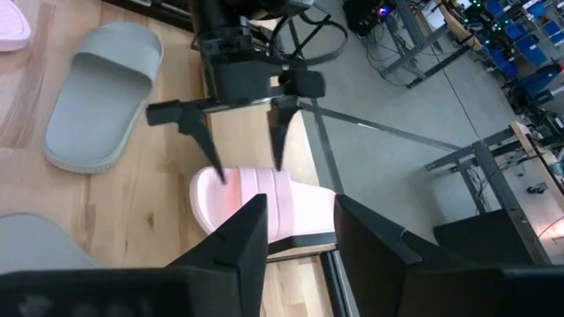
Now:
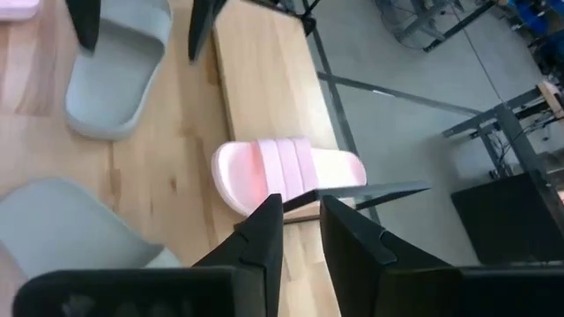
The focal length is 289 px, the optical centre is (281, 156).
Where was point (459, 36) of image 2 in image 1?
[439, 75]
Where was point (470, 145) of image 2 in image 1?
[450, 179]
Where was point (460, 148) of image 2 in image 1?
[441, 182]
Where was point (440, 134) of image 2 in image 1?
[422, 167]
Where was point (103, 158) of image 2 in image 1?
[79, 192]
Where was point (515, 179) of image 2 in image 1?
[494, 214]
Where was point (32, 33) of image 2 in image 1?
[18, 64]
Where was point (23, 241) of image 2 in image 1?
out of view
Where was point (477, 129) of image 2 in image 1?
[456, 163]
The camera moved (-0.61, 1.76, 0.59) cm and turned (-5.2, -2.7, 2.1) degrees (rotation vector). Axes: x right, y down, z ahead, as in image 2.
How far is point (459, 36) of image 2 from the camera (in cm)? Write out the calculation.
Same point in image 1: (439, 75)
Lens distortion: small
Without the rotation = (439, 75) rotated by (5.2, 2.7, -2.1) degrees = (459, 37)
Shift in y = 37 - 36 = 1 px, too small to triangulate
Estimated depth ≈ 416.9 cm
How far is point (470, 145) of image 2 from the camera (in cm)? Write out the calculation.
Same point in image 1: (450, 179)
Lens distortion: small
Without the rotation = (450, 179) rotated by (5.2, 2.7, -2.1) degrees = (469, 146)
Shift in x = 469 - 470 = -1 px, too small to triangulate
Estimated depth ≈ 291.6 cm
